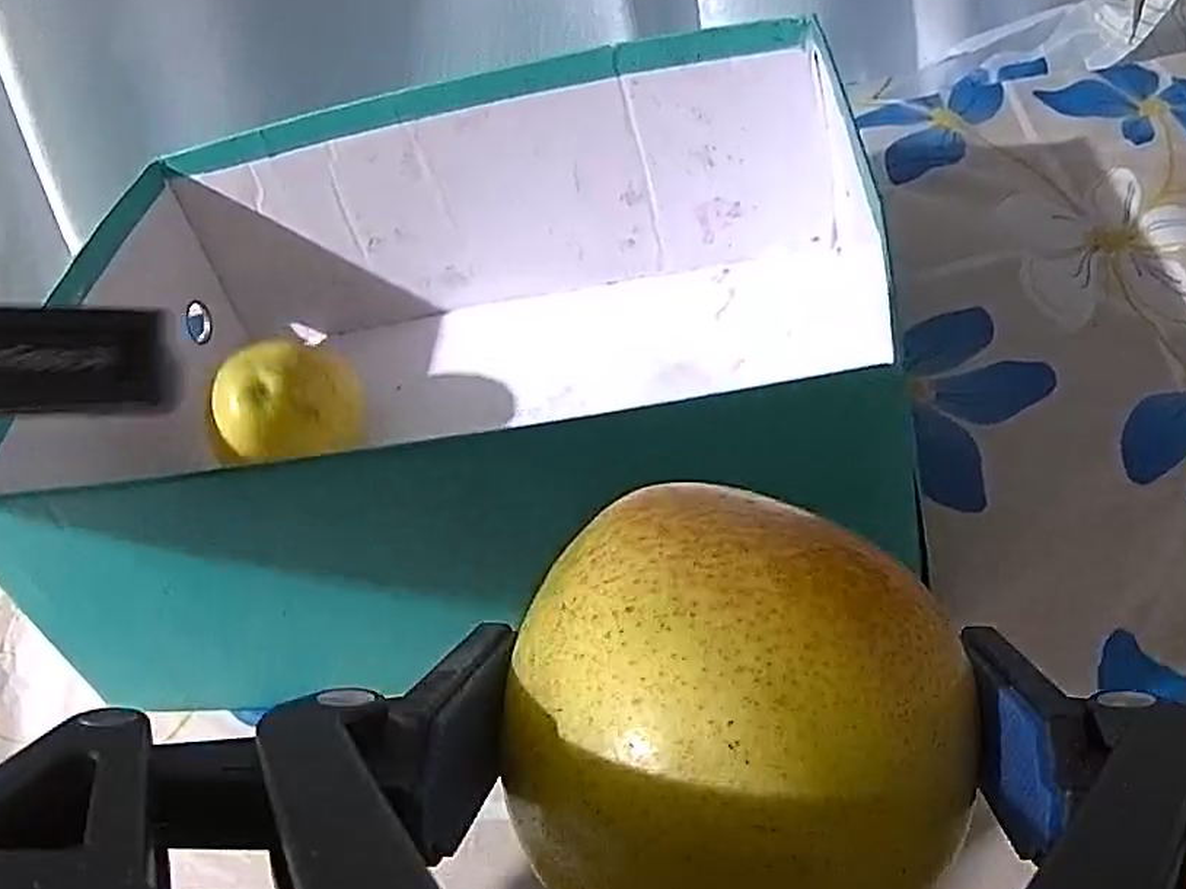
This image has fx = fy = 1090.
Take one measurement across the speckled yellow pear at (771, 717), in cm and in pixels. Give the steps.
Physical span ≈ 5.0 cm
Opposite edges: (505, 711), (976, 723)
Span in the image = √((976 − 505)² + (723 − 711)²) = 471 px
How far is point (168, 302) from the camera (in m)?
0.415
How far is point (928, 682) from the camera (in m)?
0.108
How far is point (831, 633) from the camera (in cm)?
10.5
